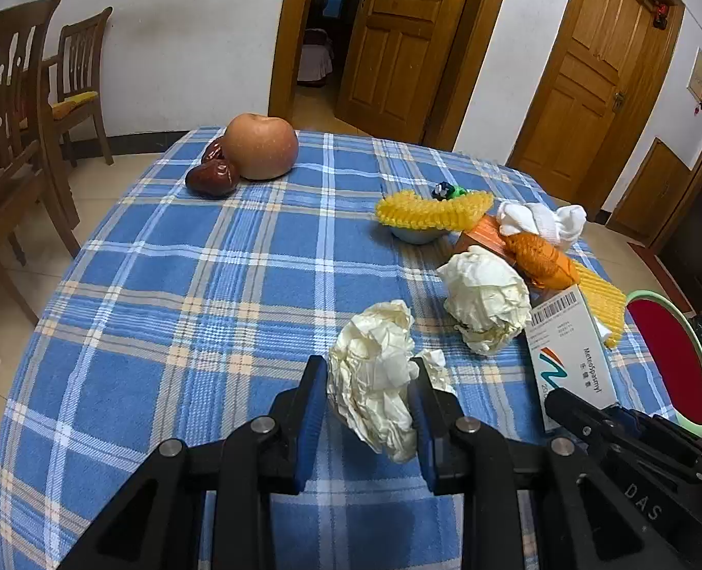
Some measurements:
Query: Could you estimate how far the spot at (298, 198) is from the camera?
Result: about 283 mm
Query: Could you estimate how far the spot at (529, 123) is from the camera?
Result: about 1397 mm
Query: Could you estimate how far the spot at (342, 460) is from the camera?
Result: about 135 mm
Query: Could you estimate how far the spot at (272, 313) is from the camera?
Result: about 191 mm
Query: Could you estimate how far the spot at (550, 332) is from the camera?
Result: about 179 mm
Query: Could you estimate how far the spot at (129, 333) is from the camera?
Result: about 160 mm
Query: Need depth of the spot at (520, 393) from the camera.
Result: about 175 mm
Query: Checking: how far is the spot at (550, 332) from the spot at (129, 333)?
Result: about 271 mm
